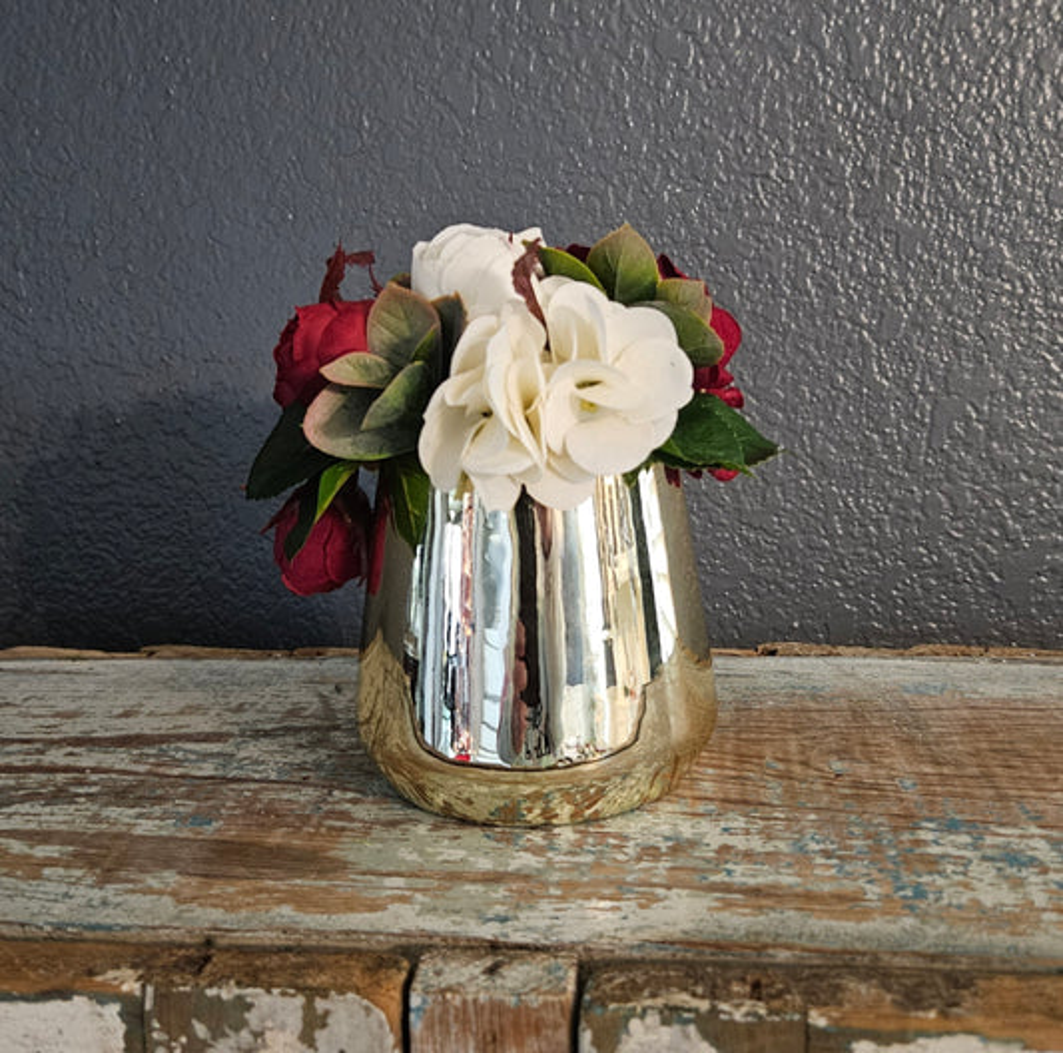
What is the distance between the camera and the gold ceramic vase @ column 539, row 659? Roughly is fine. About 72 centimeters
To pick up the gold ceramic vase @ column 539, row 659, how wide is it across? Roughly is fine. About 15 centimeters
Can I get the width of the white flower @ column 555, row 397? Roughly is fine. About 11 centimeters
Depth of the white flower @ column 555, row 397 from the viewer? Roughly is fine. About 68 centimeters
Depth to the flower arrangement @ column 491, row 387, please. Roughly is fine. About 67 centimeters
The flower arrangement @ column 491, row 387 is how far from the white flower @ column 555, row 397? Roughly is fine. About 3 centimeters
